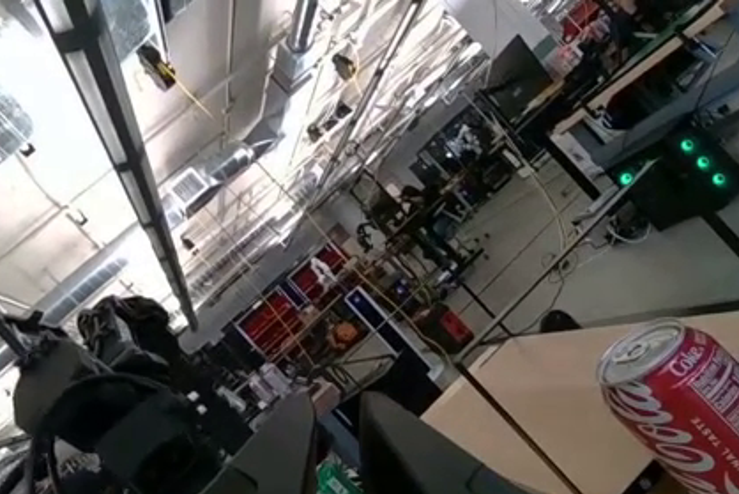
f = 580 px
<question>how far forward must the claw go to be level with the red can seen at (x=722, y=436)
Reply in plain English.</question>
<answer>The along-axis distance from the fingertips to the red can seen at (x=722, y=436) works out to 157 mm.</answer>
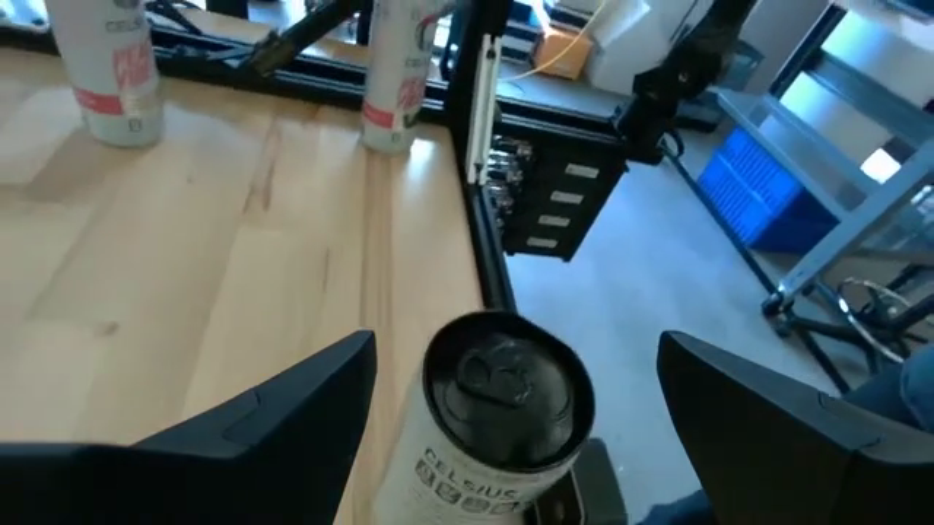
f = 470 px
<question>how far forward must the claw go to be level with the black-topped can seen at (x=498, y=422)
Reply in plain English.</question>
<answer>The along-axis distance from the fingertips to the black-topped can seen at (x=498, y=422) works out to 12 mm.</answer>
